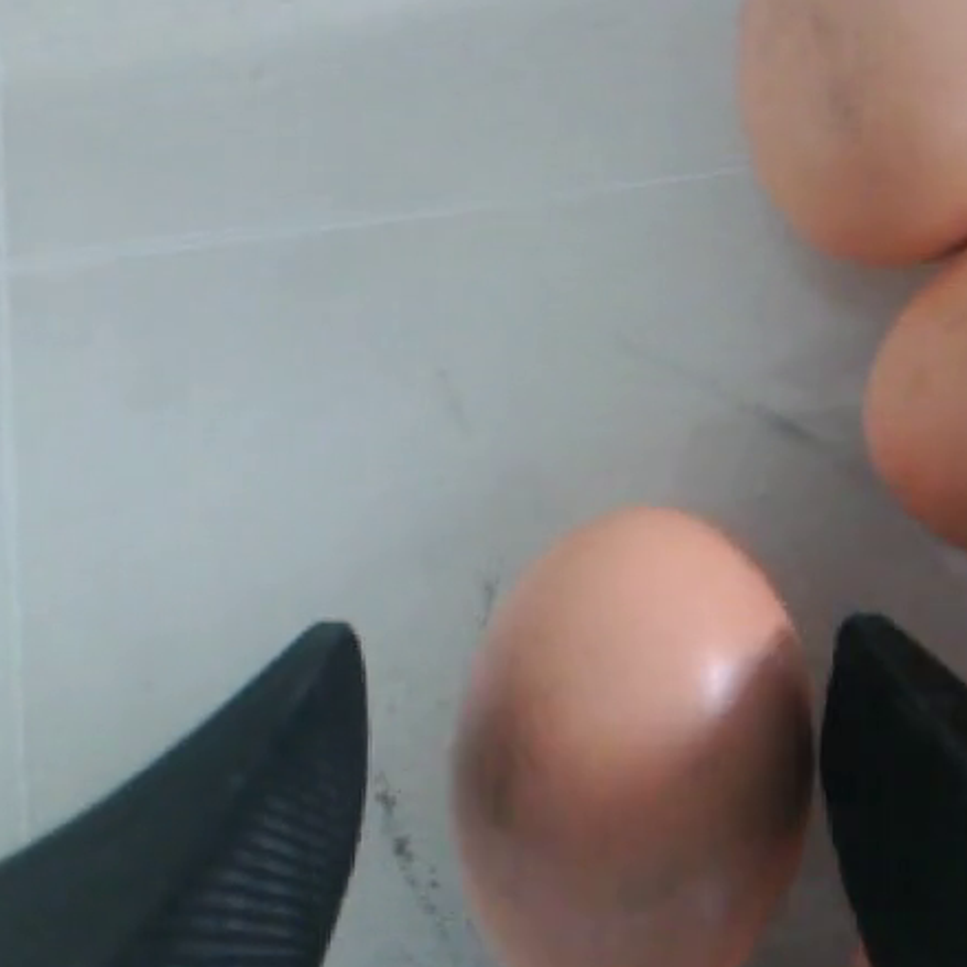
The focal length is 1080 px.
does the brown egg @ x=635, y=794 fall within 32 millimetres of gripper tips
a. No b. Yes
b. Yes

